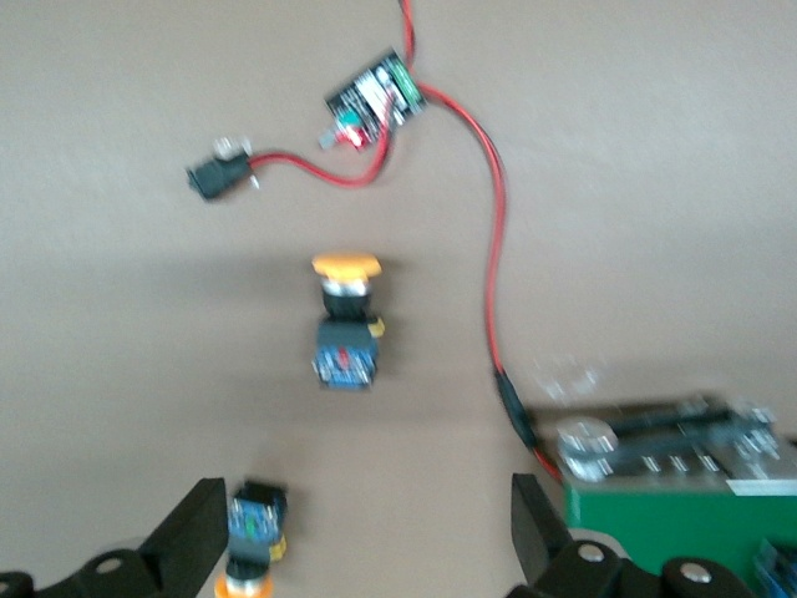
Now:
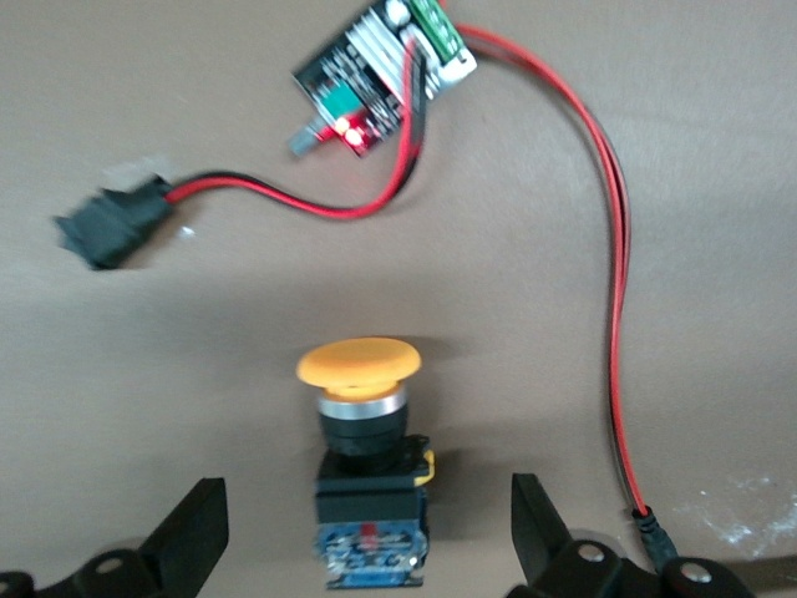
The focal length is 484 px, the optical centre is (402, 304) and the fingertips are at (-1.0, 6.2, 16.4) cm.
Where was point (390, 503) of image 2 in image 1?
[355, 339]
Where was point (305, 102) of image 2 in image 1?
[329, 116]
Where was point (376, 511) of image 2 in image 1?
[348, 343]
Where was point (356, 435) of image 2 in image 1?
[341, 304]
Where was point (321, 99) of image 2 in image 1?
[339, 116]
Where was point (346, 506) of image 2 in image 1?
[332, 336]
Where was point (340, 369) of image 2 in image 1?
[335, 264]
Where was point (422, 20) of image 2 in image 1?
[398, 81]
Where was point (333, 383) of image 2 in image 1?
[331, 272]
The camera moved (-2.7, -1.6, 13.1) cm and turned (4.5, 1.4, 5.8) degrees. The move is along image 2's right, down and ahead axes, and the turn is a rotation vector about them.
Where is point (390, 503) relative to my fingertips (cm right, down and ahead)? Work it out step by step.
Same point in image 1: (355, 339)
Lens distortion: small
Without the rotation = (355, 339) rotated by (-4.5, -1.4, -5.8) degrees = (348, 383)
Disparity in y = 383 - 503 = -120 px
Pixels from centre = 383 - 304 = 79 px
Depth = (focal length * move down - pixels from centre * move ahead) / disparity = (484 * (-1.6) - 79 * 13.1) / (-120) = (-774.4 - 1034.9) / (-120) = -1809.3 / (-120) = 15.1 cm
Right of the camera = (x - centre x) * depth / focal length = (390 - 402) * 15.1 / 484 = -0.4 cm
Down from the camera = (y - centre y) * depth / focal length = (503 - 304) * 15.1 / 484 = 6.2 cm
Offset = (right, down, depth) - fingertips = (-0.4, 6.2, 15.1) - (-1.0, 6.2, 16.4) = (0.6, 0.0, -1.3) cm
Would closing now pinch that exact spot? yes
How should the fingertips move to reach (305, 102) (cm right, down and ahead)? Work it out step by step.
Same point in image 1: (329, 116)
Lens distortion: small
Without the rotation = (329, 116) rotated by (-4.5, -1.4, -5.8) degrees = (303, 166)
Disparity in y = 166 - 102 = 64 px
Pixels from centre = 166 - 304 = -138 px
Depth = (focal length * move down - pixels from centre * move ahead) / disparity = (484 * (-1.6) - (-138) * 13.1) / 64 = (-774.4 - (-1807.8)) / 64 = 1033.4 / 64 = 16.1 cm
Right of the camera = (x - centre x) * depth / focal length = (305 - 402) * 16.1 / 484 = -3.2 cm
Down from the camera = (y - centre y) * depth / focal length = (102 - 304) * 16.1 / 484 = -6.7 cm
Offset = (right, down, depth) - fingertips = (-3.2, -6.7, 16.1) - (-1.0, 6.2, 16.4) = (-2.2, -12.9, -0.3) cm
Would closing now pinch that exact spot? no
